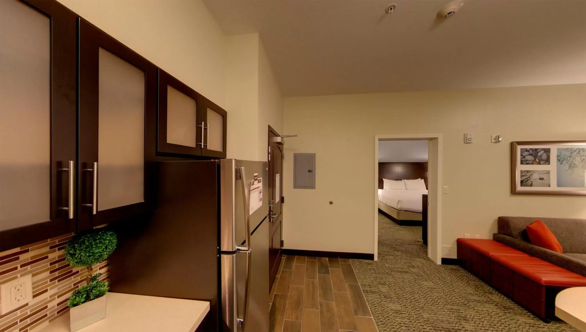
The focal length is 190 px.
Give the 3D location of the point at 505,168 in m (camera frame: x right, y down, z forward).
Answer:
(3.32, 0.03, 2.92)

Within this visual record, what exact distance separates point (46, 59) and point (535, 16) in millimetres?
3126

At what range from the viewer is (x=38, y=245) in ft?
2.46

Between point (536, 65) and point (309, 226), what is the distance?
370 cm

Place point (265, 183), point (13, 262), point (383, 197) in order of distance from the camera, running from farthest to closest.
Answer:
point (383, 197), point (265, 183), point (13, 262)

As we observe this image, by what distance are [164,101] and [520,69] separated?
398 centimetres

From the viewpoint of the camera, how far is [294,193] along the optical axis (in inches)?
131

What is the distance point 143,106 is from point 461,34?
2708mm

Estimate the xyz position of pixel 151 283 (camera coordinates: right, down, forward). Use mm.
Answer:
(-725, 601, 957)

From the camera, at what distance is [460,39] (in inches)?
73.9

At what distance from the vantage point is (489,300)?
7.13ft

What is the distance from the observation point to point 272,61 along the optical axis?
90.1 inches

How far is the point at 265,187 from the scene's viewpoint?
5.12ft

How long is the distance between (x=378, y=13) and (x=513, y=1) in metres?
1.00

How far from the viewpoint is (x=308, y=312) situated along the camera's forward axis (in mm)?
1974

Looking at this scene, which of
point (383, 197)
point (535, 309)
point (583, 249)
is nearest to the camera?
point (535, 309)

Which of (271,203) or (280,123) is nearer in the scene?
(271,203)

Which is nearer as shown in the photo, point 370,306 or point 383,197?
point 370,306

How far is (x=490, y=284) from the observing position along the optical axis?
2432mm

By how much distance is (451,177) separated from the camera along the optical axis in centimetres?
301

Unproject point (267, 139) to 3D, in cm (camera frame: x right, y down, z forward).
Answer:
(-30, -31, 217)

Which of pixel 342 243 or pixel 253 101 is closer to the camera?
pixel 253 101

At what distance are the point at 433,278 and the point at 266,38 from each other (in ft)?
12.1
